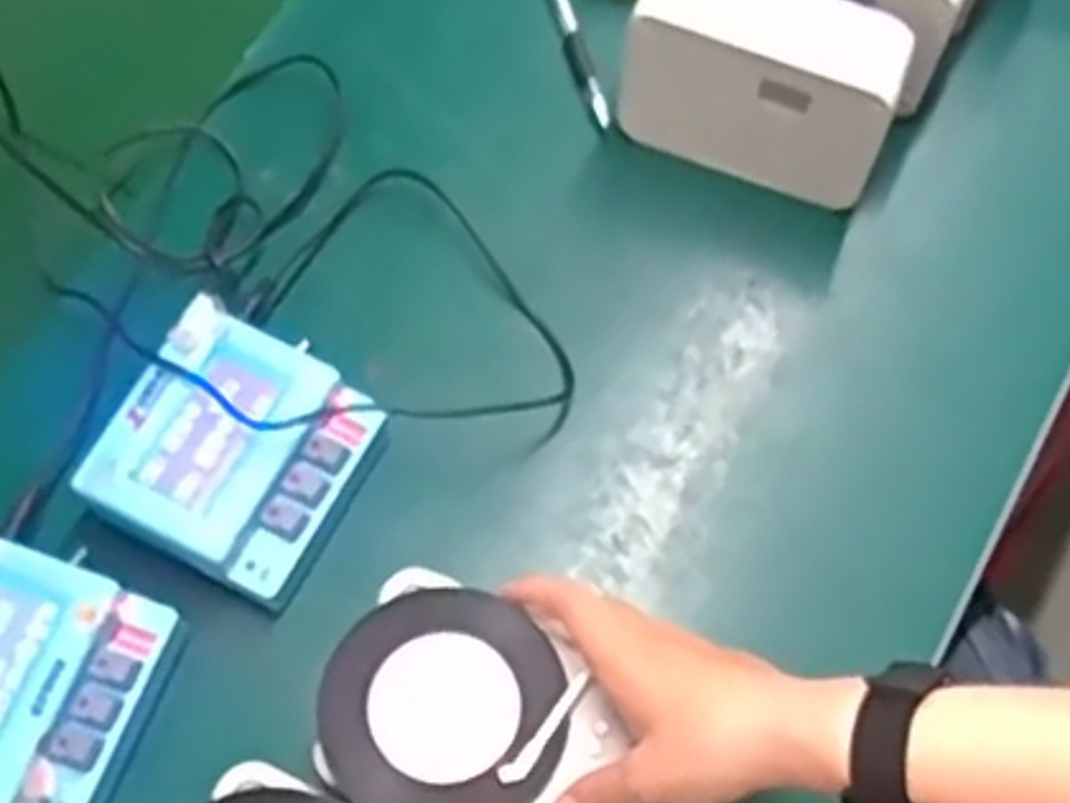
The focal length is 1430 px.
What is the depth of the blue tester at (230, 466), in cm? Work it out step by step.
Edge pixels: (303, 344), (175, 558)
Actual size ≈ 11.2 cm
Size in pixels = sqrt((303 - 175)^2 + (558 - 344)^2) = 249 px
Distance = focal length * actual size / size in pixels = 1430 * 11.2 / 249 = 64.3 cm
